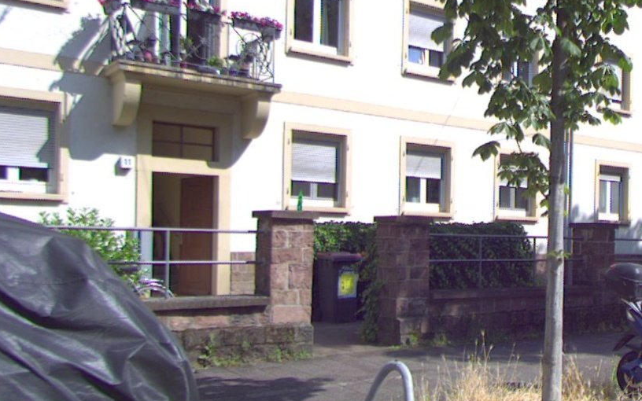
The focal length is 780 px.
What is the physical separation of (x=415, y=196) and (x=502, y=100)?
1202cm

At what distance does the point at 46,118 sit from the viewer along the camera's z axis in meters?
13.9

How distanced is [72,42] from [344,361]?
8.07m

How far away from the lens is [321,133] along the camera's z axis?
638 inches

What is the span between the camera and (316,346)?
30.7 ft

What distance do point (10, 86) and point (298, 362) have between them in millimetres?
7604

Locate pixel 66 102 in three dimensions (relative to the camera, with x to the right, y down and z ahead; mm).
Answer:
(-4010, -1499, 13843)

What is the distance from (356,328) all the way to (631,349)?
189 inches

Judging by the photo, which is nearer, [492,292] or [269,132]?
[492,292]

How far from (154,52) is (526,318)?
7.70m

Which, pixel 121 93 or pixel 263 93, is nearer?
pixel 121 93

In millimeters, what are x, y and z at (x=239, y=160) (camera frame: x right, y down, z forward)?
(-1446, -693, 15210)

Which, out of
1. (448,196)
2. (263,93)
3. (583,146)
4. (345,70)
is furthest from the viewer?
(583,146)

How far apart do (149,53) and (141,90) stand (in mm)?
813

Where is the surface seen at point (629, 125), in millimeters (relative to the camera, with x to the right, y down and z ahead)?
(8512, -2051, 20627)

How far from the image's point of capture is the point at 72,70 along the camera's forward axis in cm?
1391

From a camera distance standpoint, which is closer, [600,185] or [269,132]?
[269,132]

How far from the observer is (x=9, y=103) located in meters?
13.6

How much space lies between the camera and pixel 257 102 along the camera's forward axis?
14.6 meters

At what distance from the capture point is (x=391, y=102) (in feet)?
55.3

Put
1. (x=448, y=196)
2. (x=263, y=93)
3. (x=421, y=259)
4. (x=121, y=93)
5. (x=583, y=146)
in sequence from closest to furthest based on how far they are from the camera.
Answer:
(x=421, y=259)
(x=121, y=93)
(x=263, y=93)
(x=448, y=196)
(x=583, y=146)

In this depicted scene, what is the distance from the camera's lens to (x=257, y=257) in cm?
905

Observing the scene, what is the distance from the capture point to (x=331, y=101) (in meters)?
16.2
